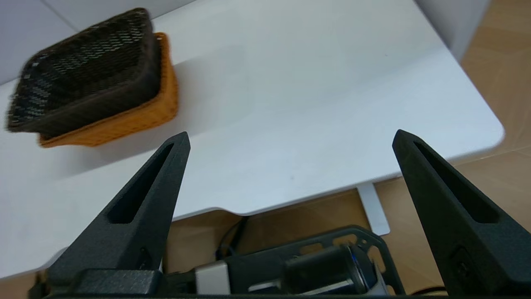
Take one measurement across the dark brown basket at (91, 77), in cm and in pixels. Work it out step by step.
Physical size ~ 31.3 cm
Opposite edges: (10, 106), (158, 48)
Apparent size = sqrt((158 - 10)**2 + (106 - 48)**2) = 159 px
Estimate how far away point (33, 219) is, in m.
0.56
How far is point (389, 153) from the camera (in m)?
0.40
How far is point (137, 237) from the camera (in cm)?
7.6
